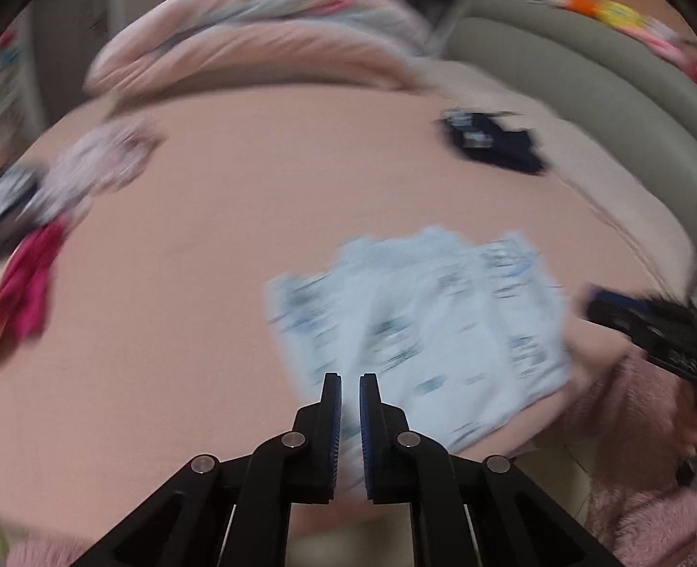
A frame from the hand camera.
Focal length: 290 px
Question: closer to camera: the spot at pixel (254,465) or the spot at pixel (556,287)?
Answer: spot at pixel (254,465)

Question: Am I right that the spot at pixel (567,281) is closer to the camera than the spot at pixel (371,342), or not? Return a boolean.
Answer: false

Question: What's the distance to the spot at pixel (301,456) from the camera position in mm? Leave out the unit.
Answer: 68

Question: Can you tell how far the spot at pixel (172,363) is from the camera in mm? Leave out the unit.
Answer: 182

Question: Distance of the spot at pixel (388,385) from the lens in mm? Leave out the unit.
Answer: 159

